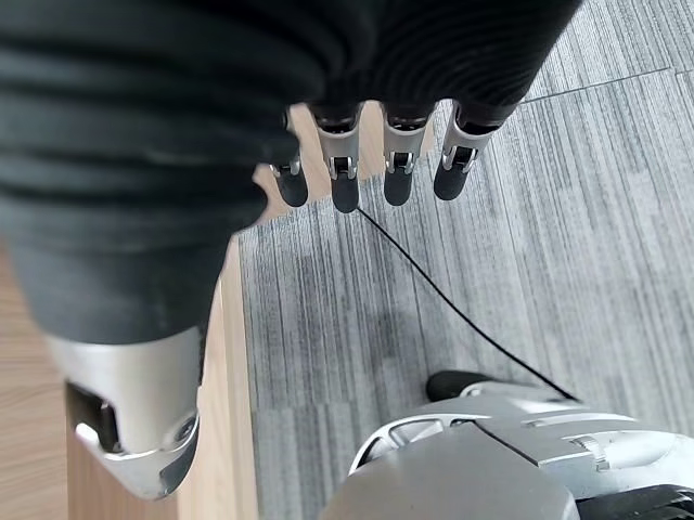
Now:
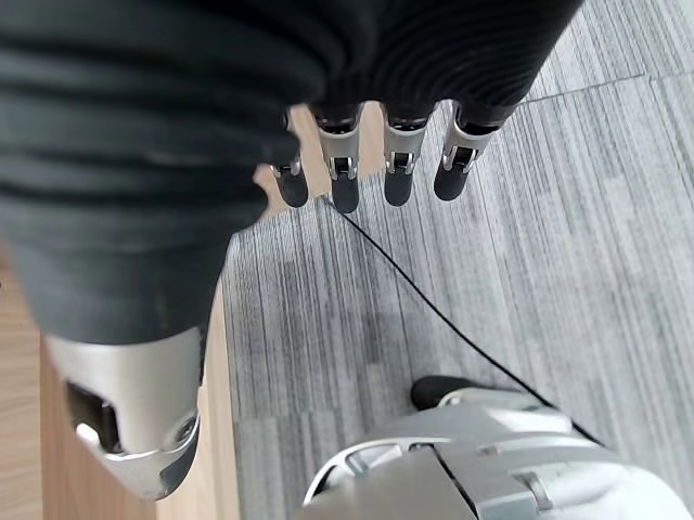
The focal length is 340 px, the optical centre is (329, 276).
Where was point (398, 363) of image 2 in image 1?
[414, 357]
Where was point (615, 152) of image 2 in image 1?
[639, 146]
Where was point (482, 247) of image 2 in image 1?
[500, 242]
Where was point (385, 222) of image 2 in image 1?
[402, 217]
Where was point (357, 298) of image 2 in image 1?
[373, 292]
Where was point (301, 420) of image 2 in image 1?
[318, 412]
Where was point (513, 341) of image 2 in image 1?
[531, 337]
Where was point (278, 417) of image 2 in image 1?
[294, 408]
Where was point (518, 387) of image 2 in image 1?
[537, 382]
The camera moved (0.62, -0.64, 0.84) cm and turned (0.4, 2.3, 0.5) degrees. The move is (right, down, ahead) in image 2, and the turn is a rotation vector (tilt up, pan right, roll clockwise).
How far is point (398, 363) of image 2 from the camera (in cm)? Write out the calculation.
Same point in image 1: (414, 357)
Lens distortion: small
With the camera's turn undone = (414, 357) rotated by (-0.4, -2.3, -0.5) degrees = (400, 358)
Shift in y = 358 - 363 = -5 px, too small to triangulate
Depth by eye ≈ 60.1 cm
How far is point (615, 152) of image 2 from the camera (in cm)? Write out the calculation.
Same point in image 1: (639, 146)
Lens distortion: small
With the camera's turn undone = (639, 146) rotated by (-0.4, -2.3, -0.5) degrees = (613, 151)
Shift in x = 613 - 615 = -2 px, too small to triangulate
Depth by eye ≈ 57.3 cm
